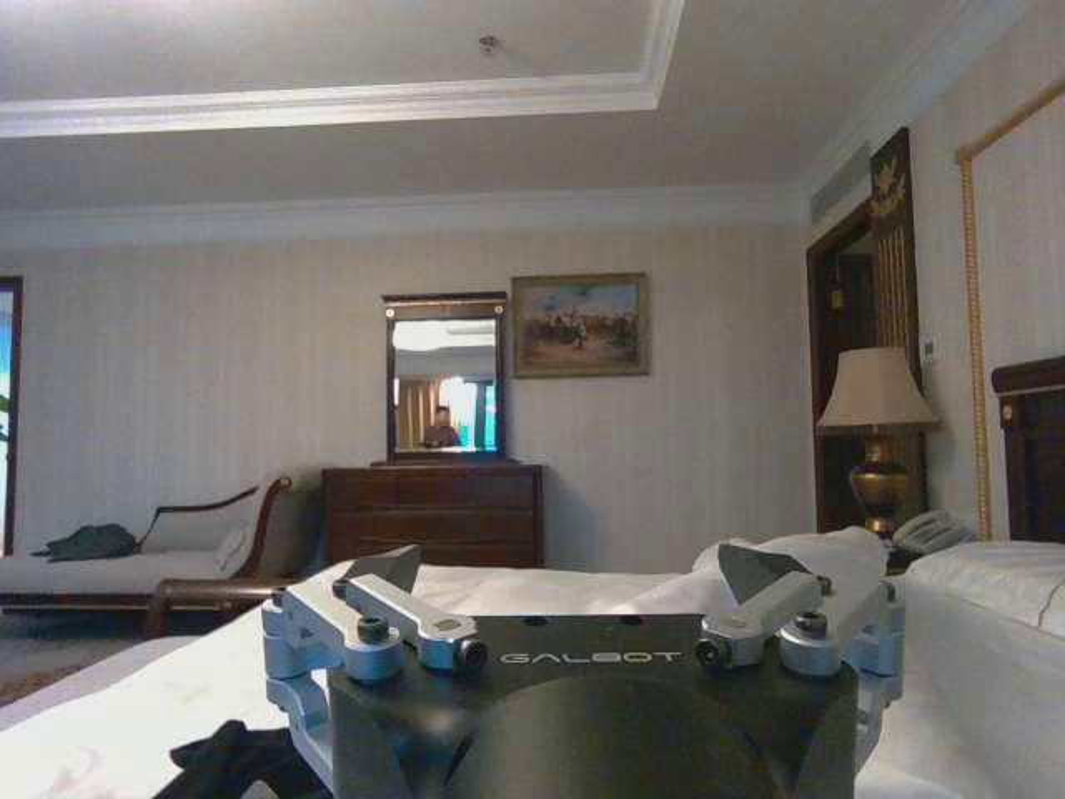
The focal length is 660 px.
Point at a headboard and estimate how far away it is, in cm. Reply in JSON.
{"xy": [1029, 390], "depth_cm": 187.1}
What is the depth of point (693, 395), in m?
3.760
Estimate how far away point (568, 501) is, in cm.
374.9
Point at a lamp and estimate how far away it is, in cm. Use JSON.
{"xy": [877, 403], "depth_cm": 233.6}
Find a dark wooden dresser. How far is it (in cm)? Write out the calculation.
Position in the image: (475, 515)
Edge pixels: (325, 514), (541, 514)
Size in pixels = 541 − 325 = 216 px
Real size ≈ 110.5 cm
Distance = focal length × real size ÷ size in pixels = 660 × 110.5 ÷ 216 = 337.6 cm
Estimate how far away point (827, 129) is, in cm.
313.1
